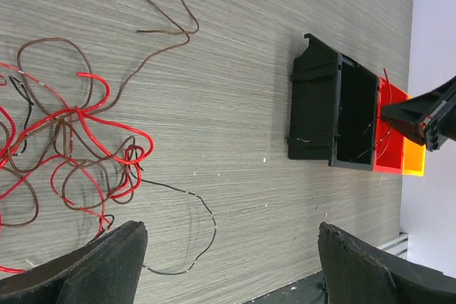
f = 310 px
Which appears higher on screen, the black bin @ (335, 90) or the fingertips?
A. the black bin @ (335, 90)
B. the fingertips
A. the black bin @ (335, 90)

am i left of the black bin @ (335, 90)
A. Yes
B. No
A. Yes

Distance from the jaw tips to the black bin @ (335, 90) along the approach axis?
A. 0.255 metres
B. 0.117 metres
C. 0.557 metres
A. 0.255 metres

